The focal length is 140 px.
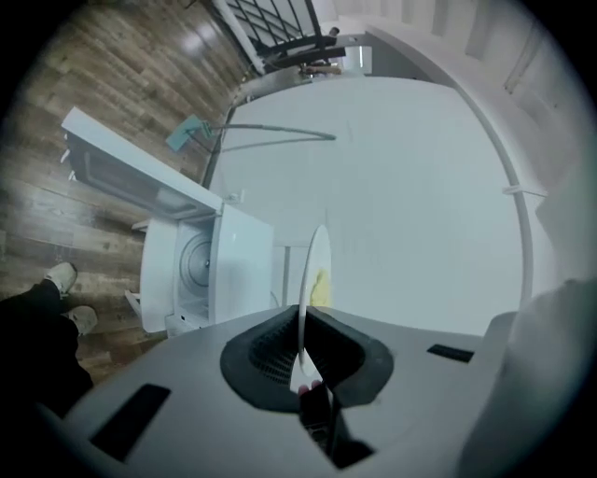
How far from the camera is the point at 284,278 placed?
0.568 meters

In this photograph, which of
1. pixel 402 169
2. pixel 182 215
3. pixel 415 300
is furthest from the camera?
pixel 402 169

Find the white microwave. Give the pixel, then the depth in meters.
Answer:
[186,272], 0.379 meters

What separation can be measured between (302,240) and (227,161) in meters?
0.806

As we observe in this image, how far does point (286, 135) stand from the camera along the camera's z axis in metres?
0.732

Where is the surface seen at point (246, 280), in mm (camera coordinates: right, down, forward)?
(-158, 123, 390)

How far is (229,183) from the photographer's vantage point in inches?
31.57

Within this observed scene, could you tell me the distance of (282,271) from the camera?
0.578 meters

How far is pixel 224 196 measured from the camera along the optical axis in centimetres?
79.2

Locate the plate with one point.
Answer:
(315,265)

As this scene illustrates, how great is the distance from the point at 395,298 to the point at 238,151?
47.59 inches

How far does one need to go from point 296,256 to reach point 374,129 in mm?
766

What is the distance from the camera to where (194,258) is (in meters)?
0.411

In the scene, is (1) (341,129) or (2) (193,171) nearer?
(1) (341,129)

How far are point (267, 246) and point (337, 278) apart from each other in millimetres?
298

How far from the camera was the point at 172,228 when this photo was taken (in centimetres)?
37.1

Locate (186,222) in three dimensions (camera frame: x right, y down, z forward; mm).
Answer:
(-375, -52, 386)

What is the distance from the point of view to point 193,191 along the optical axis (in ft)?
0.757

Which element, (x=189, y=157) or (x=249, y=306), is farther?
(x=189, y=157)

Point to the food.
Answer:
[321,286]
